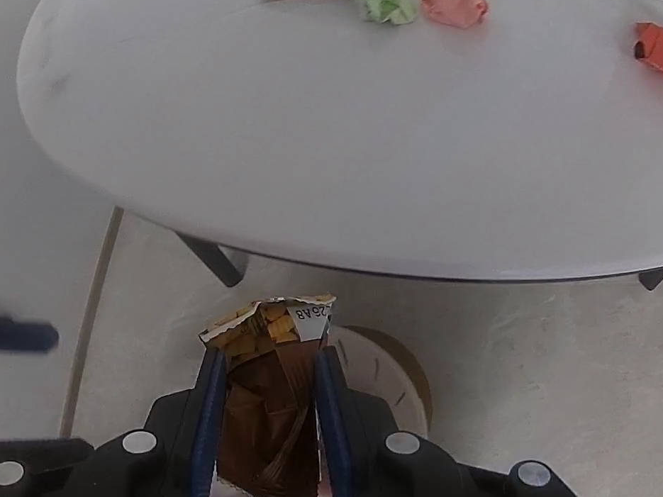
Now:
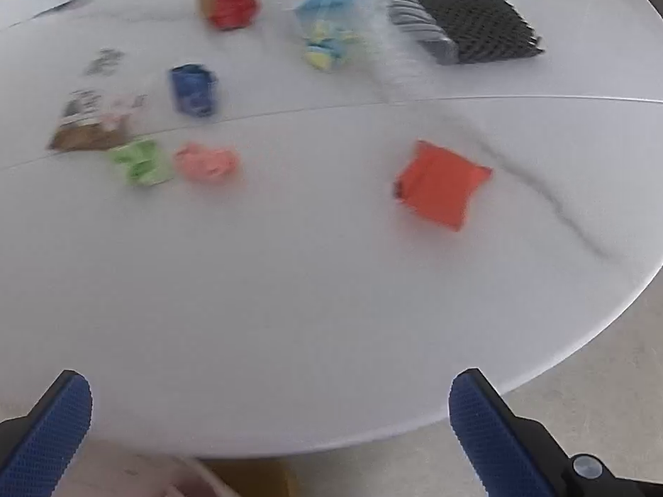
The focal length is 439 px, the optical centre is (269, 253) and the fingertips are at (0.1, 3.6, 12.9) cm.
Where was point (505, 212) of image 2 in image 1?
out of view
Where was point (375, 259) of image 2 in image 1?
[626, 108]
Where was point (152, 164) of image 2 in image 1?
[397, 4]
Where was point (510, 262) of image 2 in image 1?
out of view
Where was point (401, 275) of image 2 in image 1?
[649, 125]
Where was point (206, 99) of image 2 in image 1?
out of view
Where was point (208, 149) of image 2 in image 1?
out of view
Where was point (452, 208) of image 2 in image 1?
out of view
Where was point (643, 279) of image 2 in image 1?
out of view
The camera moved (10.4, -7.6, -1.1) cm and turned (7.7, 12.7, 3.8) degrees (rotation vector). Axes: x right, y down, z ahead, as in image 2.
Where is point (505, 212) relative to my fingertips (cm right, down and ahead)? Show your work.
Match in image 1: out of view, so can't triangulate
Estimated depth ≈ 25.7 cm
Right of the camera ≈ 15.5 cm
Down from the camera ≈ -2.7 cm
Offset = (right, down, depth) − fingertips = (15.5, -2.7, 25.7) − (0.1, 3.6, 12.9) = (15.4, -6.3, 12.8) cm
Between the fingers? no
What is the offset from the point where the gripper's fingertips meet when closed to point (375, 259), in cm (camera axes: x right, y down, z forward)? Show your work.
Match in image 1: (626, 108)
Lens distortion: too large to triangulate
Estimated depth ≈ 25.7 cm
Right of the camera = (x − centre x) × depth ÷ focal length = (375 − 269) × 25.7 ÷ 439 = 6.2 cm
Down from the camera = (y − centre y) × depth ÷ focal length = (259 − 253) × 25.7 ÷ 439 = 0.4 cm
Offset = (right, down, depth) − fingertips = (6.2, 0.4, 25.7) − (0.1, 3.6, 12.9) = (6.1, -3.2, 12.8) cm
Between the fingers? no
